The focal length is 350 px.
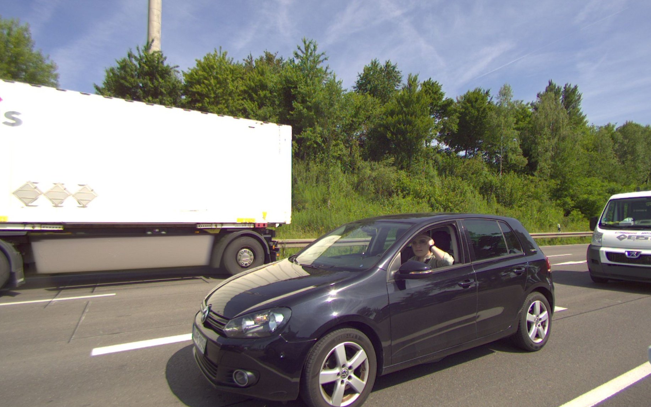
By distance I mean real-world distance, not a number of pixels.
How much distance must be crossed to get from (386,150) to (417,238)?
1333 inches

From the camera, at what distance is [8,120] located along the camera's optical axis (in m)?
6.64

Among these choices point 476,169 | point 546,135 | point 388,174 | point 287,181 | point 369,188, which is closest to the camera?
point 287,181

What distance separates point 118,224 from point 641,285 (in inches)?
462

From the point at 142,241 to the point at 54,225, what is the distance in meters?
1.66

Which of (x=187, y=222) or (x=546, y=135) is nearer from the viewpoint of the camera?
(x=187, y=222)

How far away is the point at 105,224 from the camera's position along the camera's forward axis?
8.09 meters

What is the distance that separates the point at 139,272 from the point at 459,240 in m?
9.10

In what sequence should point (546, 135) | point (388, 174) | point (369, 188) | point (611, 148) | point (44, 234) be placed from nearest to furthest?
point (44, 234)
point (388, 174)
point (369, 188)
point (546, 135)
point (611, 148)

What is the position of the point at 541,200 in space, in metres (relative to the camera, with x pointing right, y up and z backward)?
(23.14, 0.33, -37.31)

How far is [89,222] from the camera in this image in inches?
316

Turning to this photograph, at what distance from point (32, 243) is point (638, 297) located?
11.6 m

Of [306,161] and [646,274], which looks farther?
[306,161]

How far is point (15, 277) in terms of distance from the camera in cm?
663

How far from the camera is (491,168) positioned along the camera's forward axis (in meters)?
43.7

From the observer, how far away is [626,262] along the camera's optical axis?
7.33 metres

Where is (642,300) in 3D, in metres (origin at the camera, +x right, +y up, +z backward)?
(5.58, -1.64, -6.10)

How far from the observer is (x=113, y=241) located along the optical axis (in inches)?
306

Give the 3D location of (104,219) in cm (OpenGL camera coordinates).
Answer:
(-474, -34, -750)

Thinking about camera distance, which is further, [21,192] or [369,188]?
[369,188]

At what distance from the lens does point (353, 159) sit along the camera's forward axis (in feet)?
91.7

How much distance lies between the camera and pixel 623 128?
53885mm

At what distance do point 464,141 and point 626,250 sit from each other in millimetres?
39882
